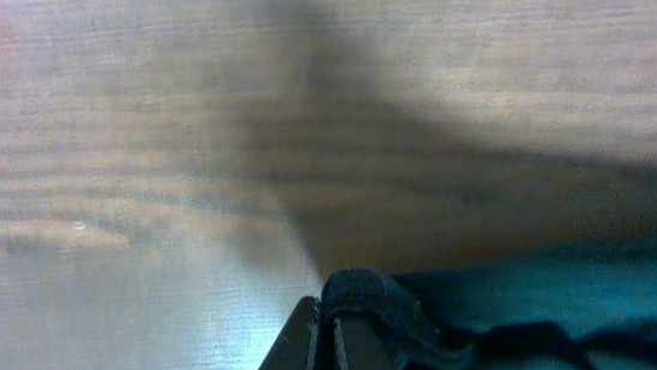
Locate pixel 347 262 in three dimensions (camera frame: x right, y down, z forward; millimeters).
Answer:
(9, 36, 185)

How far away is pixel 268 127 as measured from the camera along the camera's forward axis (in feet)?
0.629

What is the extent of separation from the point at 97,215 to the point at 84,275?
29 mm

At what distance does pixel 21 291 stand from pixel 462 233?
21.1cm

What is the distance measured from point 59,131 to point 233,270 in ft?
0.364

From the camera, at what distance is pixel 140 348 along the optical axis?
0.179 meters

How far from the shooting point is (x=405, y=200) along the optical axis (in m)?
0.189

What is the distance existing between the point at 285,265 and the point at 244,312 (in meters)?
0.029

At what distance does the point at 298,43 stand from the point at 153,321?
15.1 cm

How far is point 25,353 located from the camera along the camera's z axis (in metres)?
0.178

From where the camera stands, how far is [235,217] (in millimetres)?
187

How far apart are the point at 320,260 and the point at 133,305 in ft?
0.295

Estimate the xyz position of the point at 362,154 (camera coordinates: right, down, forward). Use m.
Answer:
(0.016, -0.015, 0.191)

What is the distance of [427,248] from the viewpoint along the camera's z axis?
18.7cm

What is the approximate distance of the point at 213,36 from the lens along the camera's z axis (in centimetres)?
19.6

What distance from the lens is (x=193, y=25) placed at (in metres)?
0.197

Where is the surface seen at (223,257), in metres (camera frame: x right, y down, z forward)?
(-0.050, 0.034, 0.185)

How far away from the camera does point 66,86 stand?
0.192 m
